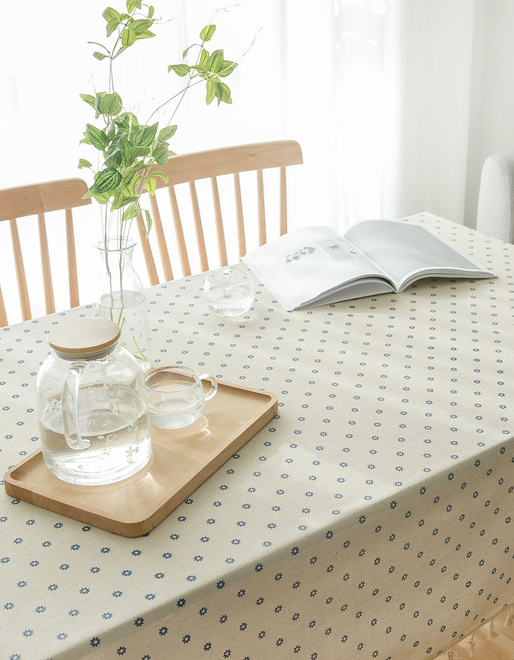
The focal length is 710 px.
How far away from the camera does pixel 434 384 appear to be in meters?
1.01

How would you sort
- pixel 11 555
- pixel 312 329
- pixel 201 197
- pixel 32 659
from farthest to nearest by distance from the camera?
pixel 201 197 → pixel 312 329 → pixel 11 555 → pixel 32 659

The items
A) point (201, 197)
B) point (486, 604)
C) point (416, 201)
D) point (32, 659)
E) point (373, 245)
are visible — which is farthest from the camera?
point (416, 201)

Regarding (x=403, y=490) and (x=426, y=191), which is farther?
(x=426, y=191)

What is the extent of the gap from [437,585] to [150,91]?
1809 millimetres

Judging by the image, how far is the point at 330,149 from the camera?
2656 mm

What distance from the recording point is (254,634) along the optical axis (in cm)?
72

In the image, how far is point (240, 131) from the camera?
2.46 m

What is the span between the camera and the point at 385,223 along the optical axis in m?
1.53

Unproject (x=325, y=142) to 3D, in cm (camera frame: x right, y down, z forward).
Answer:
(26, -70, 265)

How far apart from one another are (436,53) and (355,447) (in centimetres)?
236

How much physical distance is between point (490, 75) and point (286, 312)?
2299mm

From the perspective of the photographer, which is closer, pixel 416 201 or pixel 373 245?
pixel 373 245

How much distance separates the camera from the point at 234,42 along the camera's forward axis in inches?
92.4

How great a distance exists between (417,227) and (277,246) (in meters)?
0.31

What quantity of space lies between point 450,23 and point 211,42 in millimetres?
1068

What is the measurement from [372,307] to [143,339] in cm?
45

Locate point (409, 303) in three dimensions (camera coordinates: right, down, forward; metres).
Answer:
(0.27, -0.05, 1.27)

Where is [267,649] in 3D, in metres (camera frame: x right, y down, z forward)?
(0.01, 0.33, 0.74)

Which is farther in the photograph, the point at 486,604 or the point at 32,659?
the point at 486,604

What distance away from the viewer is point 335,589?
0.77 m

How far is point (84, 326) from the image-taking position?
2.49 ft

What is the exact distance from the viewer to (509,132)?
3.09m
